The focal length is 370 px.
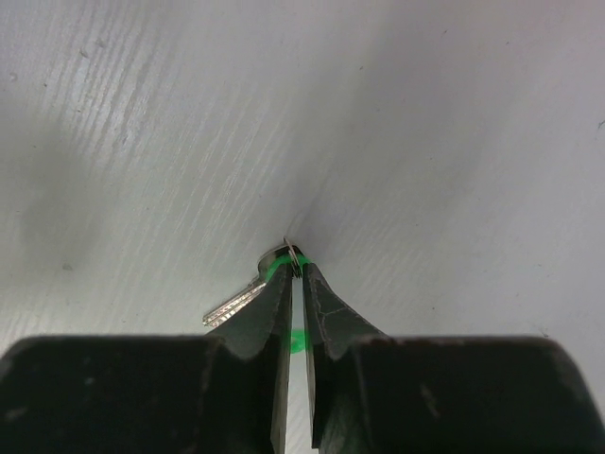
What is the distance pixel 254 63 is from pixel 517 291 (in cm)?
16.1

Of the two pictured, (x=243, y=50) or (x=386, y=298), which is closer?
(x=243, y=50)

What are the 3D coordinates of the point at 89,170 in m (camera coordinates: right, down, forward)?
(-0.075, -0.020, 0.130)

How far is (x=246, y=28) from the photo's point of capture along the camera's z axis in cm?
12.3

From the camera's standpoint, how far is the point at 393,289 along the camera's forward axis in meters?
0.168

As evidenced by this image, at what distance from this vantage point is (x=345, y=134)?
14.1 cm

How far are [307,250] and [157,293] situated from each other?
0.064 m

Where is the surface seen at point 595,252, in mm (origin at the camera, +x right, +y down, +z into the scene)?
(145, 12, 181)

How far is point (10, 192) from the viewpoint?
12.8cm

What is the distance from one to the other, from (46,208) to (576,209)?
8.78 inches

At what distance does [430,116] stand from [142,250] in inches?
4.88

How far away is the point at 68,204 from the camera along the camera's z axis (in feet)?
0.435

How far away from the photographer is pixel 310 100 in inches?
5.29

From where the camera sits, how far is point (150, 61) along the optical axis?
12.2 cm

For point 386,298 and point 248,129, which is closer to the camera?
point 248,129

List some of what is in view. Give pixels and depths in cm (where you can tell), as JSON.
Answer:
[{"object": "green key", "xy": [233, 306]}, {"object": "table", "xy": [425, 141], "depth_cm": 14.7}]

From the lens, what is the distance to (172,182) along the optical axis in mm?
136

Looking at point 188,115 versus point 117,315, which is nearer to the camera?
point 188,115
